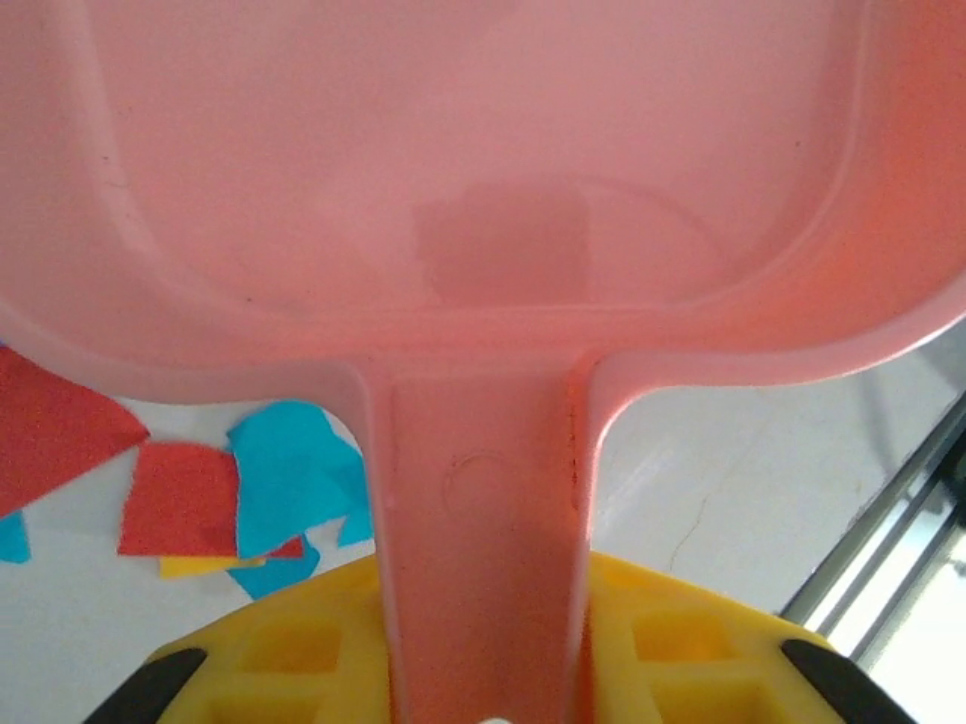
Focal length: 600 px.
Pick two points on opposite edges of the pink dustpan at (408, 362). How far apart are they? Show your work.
Actual size ≈ 8.7 cm
Endpoints: (41, 362), (873, 362)
Apparent size = 873 - 41 = 832 px
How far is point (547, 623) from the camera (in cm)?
6.8
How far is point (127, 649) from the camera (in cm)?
25.3
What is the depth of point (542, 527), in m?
0.066
